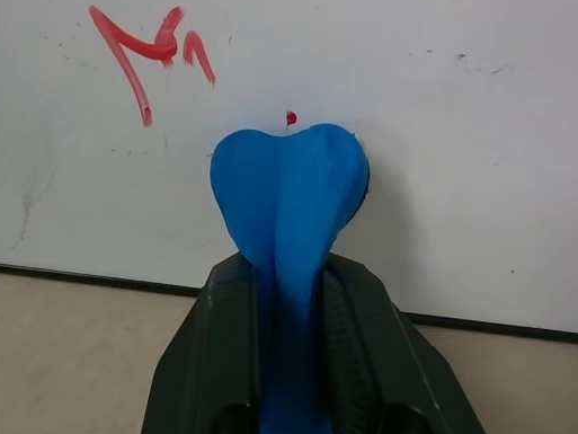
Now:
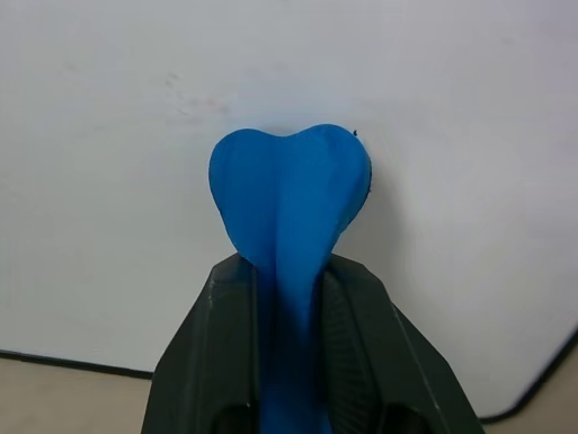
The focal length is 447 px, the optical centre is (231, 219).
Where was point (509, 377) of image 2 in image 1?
out of view
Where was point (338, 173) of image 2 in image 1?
moved
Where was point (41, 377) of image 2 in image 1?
[94, 300]
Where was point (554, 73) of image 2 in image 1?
out of view
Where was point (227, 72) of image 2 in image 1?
out of view
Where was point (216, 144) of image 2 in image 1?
moved
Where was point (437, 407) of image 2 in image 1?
on the gripper
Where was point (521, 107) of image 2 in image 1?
out of view
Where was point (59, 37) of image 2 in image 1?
out of view
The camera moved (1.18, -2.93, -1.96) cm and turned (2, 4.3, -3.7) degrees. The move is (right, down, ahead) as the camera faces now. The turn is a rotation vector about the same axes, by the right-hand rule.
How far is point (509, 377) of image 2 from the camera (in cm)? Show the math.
In image 1: out of view, so can't triangulate
Estimated depth ≈ 13.1 cm
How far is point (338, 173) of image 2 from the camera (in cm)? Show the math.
In image 1: it moved, so can't triangulate
Estimated depth ≈ 9.1 cm
